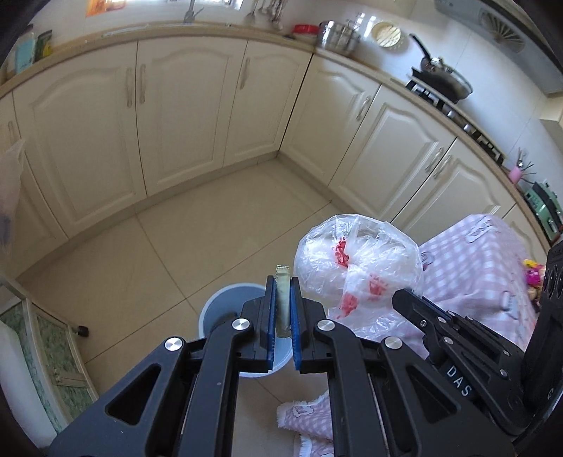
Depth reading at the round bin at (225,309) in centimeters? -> Approximately 59.7cm.
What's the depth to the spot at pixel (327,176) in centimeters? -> The depth is 121.6cm.
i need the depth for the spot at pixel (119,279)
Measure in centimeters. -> The camera is 66.6cm from the spot at pixel (119,279).
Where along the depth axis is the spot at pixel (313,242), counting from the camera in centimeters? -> That's 19.0cm.
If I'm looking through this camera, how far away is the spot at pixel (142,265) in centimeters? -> 73.6cm, roughly.
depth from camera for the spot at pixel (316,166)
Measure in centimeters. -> The spot at pixel (316,166) sits about 123.3cm away.
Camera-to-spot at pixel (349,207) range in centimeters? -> Somewhere near 120.9cm.
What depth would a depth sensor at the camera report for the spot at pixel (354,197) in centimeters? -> Estimated at 115.4cm.
